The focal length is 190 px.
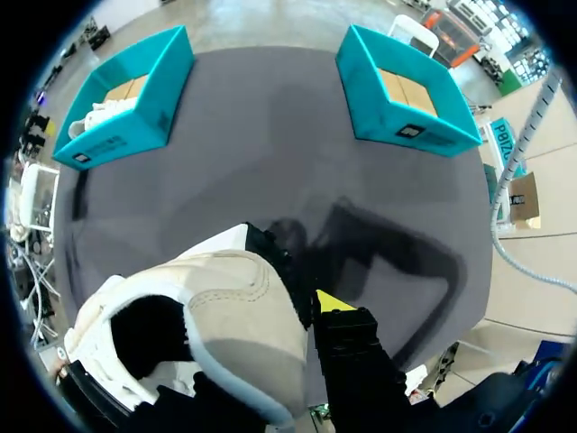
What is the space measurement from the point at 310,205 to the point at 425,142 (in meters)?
0.336

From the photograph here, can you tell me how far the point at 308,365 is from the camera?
318mm

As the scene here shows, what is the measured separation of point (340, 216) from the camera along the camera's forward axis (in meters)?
0.355

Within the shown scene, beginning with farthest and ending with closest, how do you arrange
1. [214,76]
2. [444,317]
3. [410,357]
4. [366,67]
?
[444,317] → [410,357] → [214,76] → [366,67]

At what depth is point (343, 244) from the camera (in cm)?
35.1

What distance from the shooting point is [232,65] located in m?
0.339

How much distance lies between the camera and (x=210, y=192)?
31.4cm

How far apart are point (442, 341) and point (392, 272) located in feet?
1.234

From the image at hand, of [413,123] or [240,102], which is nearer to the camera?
[413,123]

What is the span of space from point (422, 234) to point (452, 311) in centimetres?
30.8

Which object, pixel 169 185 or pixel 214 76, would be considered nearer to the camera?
pixel 169 185

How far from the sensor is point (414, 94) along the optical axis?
17.01 inches

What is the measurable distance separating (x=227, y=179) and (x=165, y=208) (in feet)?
0.452

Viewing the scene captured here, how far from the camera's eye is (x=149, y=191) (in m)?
0.289

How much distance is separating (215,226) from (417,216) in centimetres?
43.8

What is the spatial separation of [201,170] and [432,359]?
0.823 meters

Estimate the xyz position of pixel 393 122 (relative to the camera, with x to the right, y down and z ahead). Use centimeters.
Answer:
(17.9, -19.2, 30.0)

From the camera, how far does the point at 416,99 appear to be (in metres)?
0.431

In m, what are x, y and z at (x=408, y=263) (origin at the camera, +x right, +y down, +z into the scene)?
(0.246, 0.096, 0.377)

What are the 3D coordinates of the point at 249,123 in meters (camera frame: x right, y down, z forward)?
(-0.104, -0.199, 0.337)

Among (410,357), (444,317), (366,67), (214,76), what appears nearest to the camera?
(366,67)

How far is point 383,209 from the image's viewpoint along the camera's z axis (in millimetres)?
374

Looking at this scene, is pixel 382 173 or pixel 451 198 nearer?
pixel 382 173
